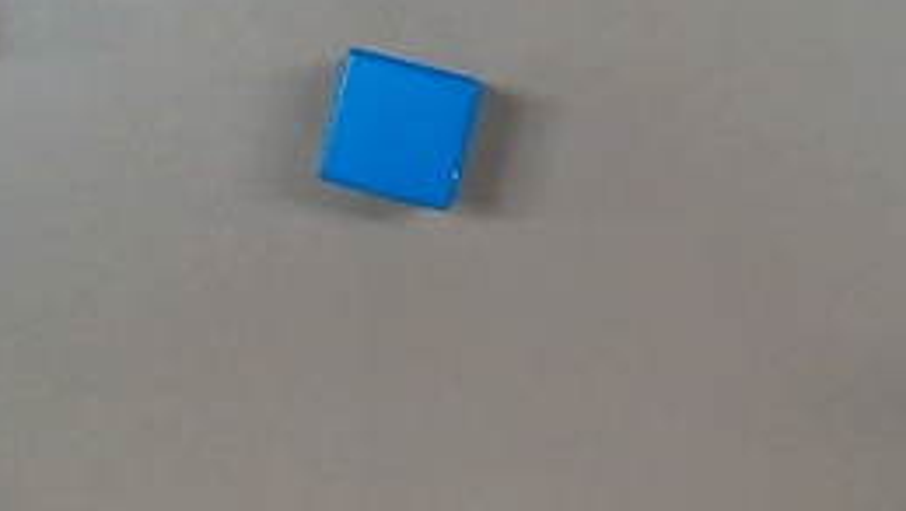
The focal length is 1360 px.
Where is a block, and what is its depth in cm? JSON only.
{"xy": [404, 117], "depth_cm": 47.8}
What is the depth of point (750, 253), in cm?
54.5
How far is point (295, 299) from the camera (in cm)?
55.8
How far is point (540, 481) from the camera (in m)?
0.57
